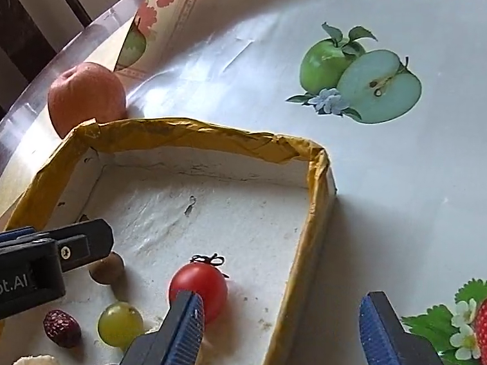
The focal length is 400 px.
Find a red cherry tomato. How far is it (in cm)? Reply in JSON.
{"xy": [198, 276], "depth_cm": 18.9}
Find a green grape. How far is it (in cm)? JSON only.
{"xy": [119, 322], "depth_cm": 19.4}
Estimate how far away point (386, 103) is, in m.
0.249
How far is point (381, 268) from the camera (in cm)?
19.7
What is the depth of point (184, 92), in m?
0.315
